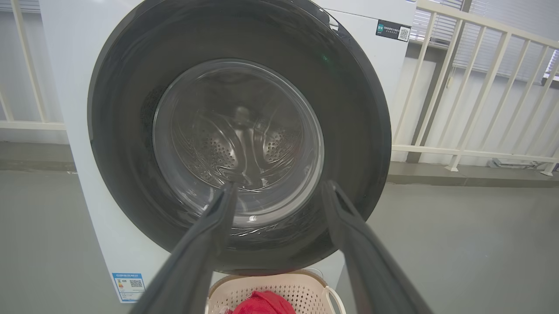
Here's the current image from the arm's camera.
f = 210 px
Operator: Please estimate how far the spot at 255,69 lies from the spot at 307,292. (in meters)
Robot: Approximately 0.531 m
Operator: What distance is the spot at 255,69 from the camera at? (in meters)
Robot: Approximately 0.334 m
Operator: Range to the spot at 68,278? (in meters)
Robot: Approximately 0.567 m
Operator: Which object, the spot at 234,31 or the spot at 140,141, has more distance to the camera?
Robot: The spot at 140,141
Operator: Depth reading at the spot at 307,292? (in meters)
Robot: Approximately 0.527 m
